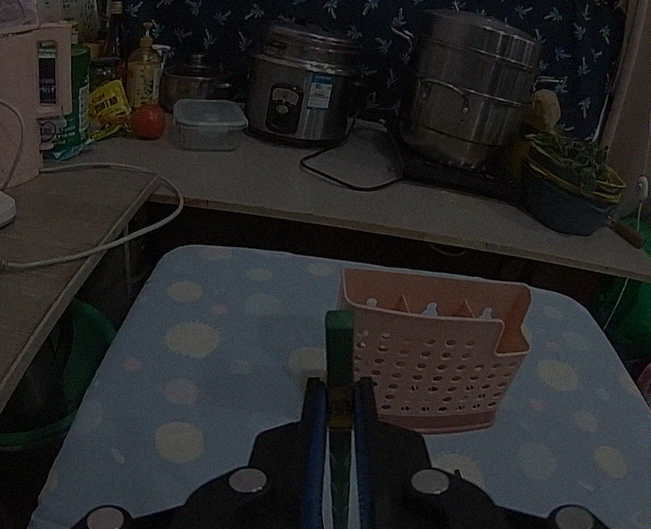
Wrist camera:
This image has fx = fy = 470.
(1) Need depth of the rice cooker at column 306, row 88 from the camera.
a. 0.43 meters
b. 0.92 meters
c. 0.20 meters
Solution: b.
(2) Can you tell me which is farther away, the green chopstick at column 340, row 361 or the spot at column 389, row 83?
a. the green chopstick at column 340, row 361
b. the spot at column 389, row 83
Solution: b.
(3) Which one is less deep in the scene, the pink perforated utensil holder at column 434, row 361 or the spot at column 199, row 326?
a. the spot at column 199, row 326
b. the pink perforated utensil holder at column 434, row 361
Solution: b.
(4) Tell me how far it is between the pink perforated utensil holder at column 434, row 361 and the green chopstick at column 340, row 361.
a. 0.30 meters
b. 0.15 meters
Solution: a.
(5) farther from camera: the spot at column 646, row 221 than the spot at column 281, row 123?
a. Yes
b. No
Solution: a.
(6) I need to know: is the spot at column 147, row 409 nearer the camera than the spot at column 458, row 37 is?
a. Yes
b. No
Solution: a.
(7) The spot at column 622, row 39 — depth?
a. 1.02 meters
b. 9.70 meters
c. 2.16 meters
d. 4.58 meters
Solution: a.
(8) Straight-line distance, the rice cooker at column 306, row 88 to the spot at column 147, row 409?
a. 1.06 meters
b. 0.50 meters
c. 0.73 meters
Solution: c.
